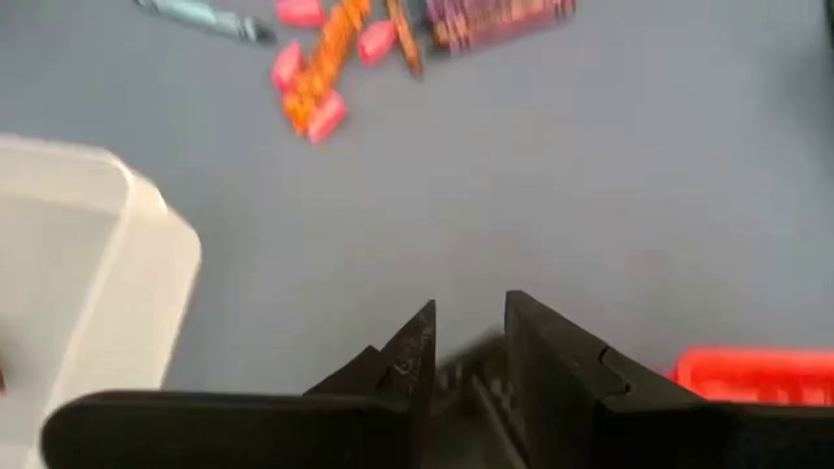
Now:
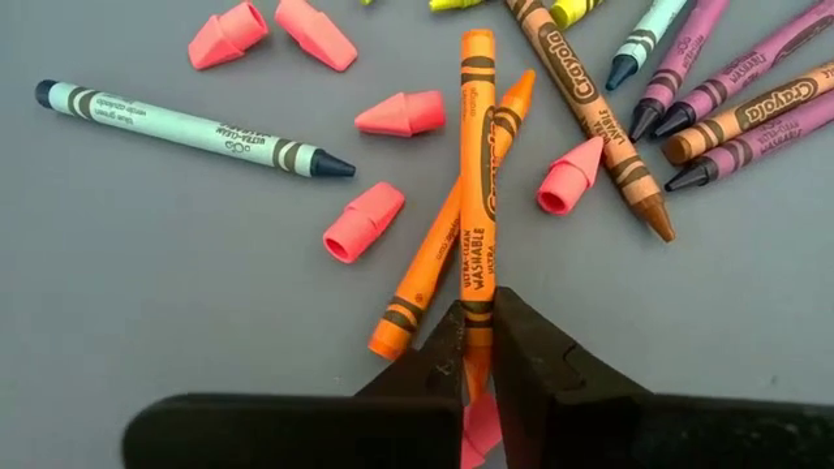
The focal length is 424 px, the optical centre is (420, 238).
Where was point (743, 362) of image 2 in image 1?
[446, 133]
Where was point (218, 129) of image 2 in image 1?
[213, 13]
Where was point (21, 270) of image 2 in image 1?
[118, 70]
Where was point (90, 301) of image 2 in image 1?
[147, 86]
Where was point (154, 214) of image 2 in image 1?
[180, 51]
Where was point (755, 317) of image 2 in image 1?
[458, 115]
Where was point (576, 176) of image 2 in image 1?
[375, 41]
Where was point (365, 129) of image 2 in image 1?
[283, 18]
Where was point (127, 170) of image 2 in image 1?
[169, 31]
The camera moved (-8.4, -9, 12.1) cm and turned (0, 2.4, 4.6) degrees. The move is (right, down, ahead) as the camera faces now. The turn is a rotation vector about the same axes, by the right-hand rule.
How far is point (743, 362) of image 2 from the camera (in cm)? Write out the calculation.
Same point in image 1: (446, 133)
Lens distortion: small
With the camera's turn undone = (446, 133) rotated by (0, -2.4, -4.6) degrees = (420, 132)
Parallax in x = 420 − 743 = -323 px
Pixels from centre = 420 − 420 = 0 px
Depth = (focal length × move right − pixels from centre × move ahead) ÷ parallax = (424 × (-8.4) − 0 × 12.1) ÷ (-323) = (-3561.6 − 0) ÷ (-323) = -3561.6 ÷ (-323) = 11.0 cm
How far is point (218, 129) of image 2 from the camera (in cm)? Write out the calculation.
Same point in image 1: (213, 13)
Lens distortion: small
With the camera's turn undone = (213, 13) rotated by (0, -2.4, -4.6) degrees = (173, 26)
Parallax in y = 26 − 129 = -103 px
Pixels from centre = 26 − 238 = -212 px
Depth = (focal length × move down − pixels from centre × move ahead) ÷ parallax = (424 × (-9) − (-212) × 12.1) ÷ (-103) = (-3816 − (-2565.2)) ÷ (-103) = -1250.8 ÷ (-103) = 12.1 cm
